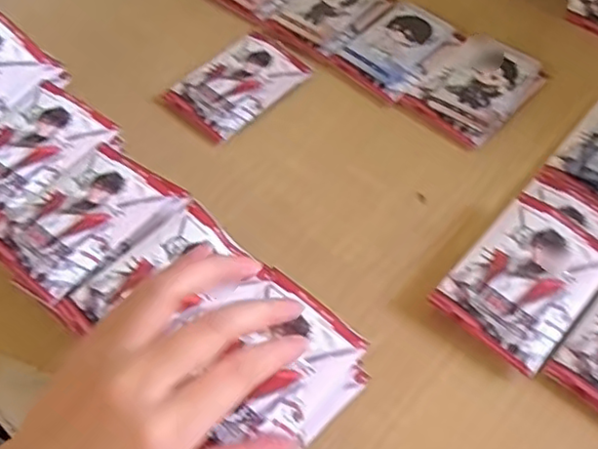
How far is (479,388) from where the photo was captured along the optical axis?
378mm

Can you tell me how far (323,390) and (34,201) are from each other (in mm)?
222

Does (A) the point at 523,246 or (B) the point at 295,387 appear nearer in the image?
(B) the point at 295,387

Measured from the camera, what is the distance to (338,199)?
464mm

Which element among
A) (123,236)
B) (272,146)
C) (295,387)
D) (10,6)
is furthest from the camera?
(10,6)

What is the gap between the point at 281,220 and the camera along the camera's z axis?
455 millimetres

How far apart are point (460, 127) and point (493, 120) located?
0.02 metres

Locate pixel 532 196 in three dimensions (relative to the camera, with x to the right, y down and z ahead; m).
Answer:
(0.157, -0.019, 0.431)

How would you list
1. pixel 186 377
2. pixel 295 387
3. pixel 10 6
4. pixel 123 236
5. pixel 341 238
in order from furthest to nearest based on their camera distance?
pixel 10 6 → pixel 341 238 → pixel 123 236 → pixel 295 387 → pixel 186 377

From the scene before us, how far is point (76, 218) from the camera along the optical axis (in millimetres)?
398

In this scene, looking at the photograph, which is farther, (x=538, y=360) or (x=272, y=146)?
(x=272, y=146)

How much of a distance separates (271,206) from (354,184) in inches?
2.50

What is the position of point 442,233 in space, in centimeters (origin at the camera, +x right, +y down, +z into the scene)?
(9.9, 0.6, 44.2)

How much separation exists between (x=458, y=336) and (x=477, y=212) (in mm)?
97

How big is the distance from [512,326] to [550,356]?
0.03 m

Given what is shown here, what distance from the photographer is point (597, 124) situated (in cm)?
47.2

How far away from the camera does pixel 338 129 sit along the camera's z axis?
497 mm

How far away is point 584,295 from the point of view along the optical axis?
0.39m

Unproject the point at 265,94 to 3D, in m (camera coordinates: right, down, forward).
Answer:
(-0.027, -0.104, 0.512)

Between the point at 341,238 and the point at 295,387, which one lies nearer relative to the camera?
the point at 295,387

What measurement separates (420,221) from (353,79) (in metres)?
0.14

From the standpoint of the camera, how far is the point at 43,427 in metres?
0.26

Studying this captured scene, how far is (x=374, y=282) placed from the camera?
0.42 meters
